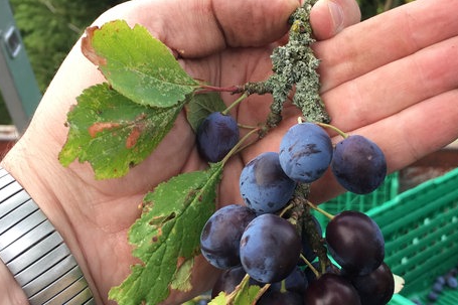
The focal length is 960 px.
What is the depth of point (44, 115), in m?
0.48
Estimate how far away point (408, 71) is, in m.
0.46
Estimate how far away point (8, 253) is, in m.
0.44
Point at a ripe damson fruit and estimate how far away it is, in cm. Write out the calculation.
Location: (269, 249)
Endpoints: (266, 282), (273, 214)
Apparent size = √((273 − 266)² + (282 − 214)²) = 68 px
Actual size ≈ 2.6 cm
Depth = focal length × actual size / apparent size = 960 × 2.6 / 68 = 36.7 cm
